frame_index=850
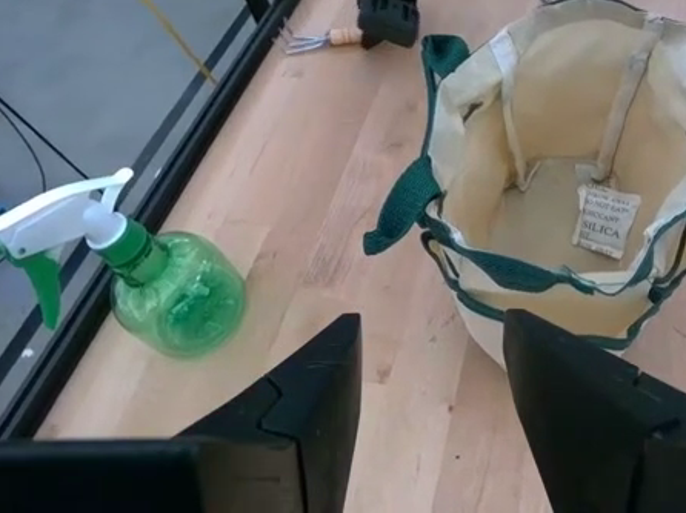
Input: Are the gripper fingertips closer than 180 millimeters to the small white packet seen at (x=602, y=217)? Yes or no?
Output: No.
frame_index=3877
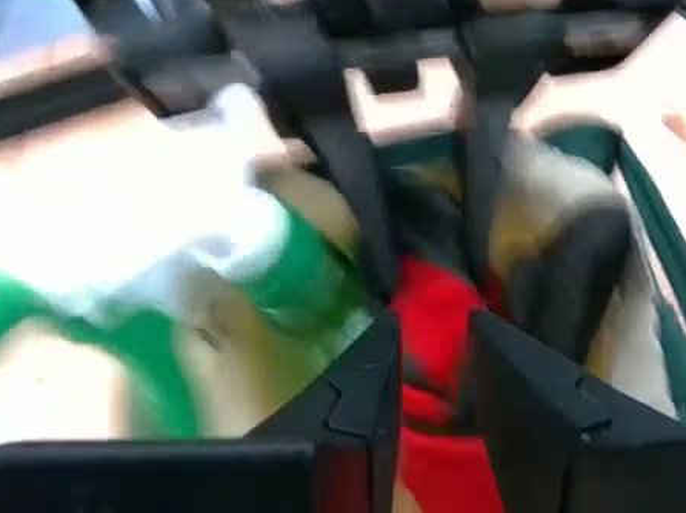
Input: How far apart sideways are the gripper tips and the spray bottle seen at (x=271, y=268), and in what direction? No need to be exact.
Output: Left: 42 millimeters.
